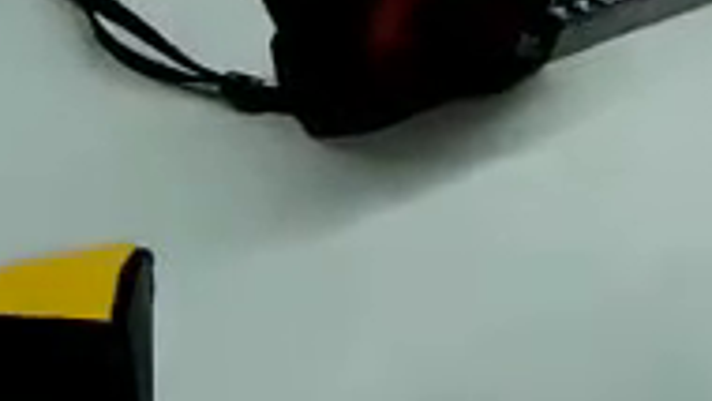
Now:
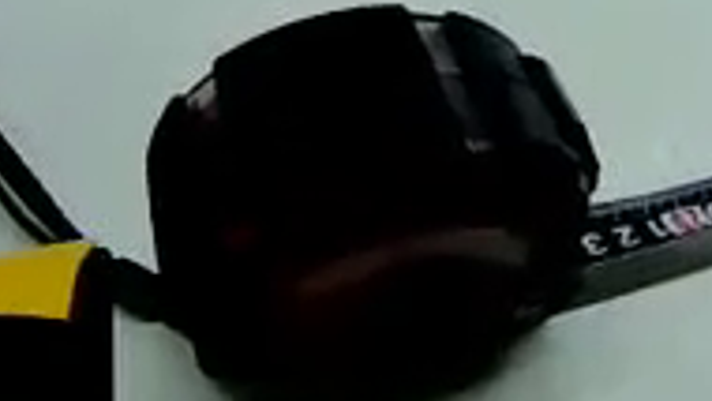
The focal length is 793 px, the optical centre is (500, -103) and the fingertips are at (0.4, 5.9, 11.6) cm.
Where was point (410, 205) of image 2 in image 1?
out of view
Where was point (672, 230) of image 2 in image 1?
out of view
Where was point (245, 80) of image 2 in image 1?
out of view
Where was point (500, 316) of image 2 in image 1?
[511, 42]
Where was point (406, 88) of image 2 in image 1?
out of view
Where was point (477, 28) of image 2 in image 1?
out of view
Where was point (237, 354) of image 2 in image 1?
[332, 95]
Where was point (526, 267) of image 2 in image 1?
out of view
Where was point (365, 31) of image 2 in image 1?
out of view
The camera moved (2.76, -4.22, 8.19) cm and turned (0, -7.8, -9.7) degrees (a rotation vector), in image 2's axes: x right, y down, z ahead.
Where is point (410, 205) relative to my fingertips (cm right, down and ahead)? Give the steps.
Match in image 1: out of view, so can't triangulate
Depth by eye ~ 11.3 cm
Right of the camera ~ -1.4 cm
Down from the camera ~ 4.7 cm
From the fingertips = (right, down, depth) - fingertips = (-1.4, 4.7, 11.3) - (0.4, 5.9, 11.6) = (-1.8, -1.2, -0.3) cm
Between the fingers? maybe
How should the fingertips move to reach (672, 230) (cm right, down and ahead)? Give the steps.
Match in image 1: out of view, so can't triangulate
Depth by eye ~ 19.7 cm
Right of the camera ~ 4.6 cm
Down from the camera ~ 9.0 cm
From the fingertips = (right, down, depth) - fingertips = (4.6, 9.0, 19.7) - (0.4, 5.9, 11.6) = (4.2, 3.1, 8.1) cm
Between the fingers? no
